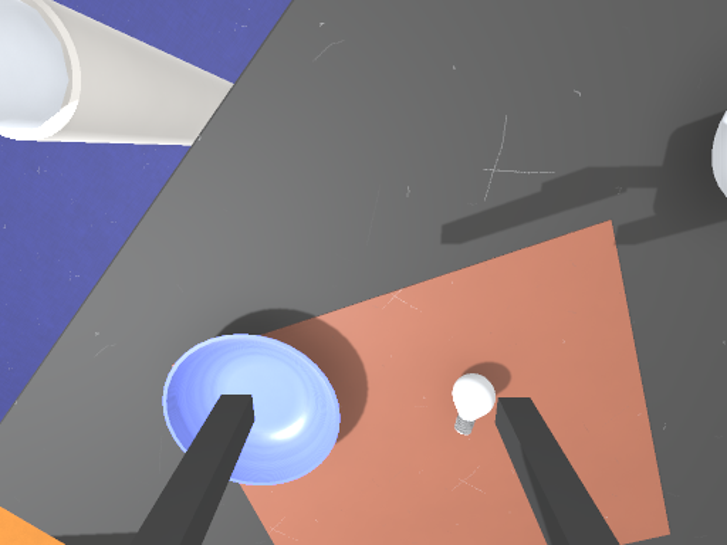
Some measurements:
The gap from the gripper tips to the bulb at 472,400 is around 15.2 centimetres.
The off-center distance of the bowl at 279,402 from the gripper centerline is 7.8 centimetres to the left.
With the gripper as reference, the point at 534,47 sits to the right.
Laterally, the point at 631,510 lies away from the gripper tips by 23.1 centimetres to the right.
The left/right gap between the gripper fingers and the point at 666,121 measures 18.9 centimetres to the right.
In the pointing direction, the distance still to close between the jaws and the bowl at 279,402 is 13.6 centimetres.
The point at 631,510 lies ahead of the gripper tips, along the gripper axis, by 13.4 centimetres.
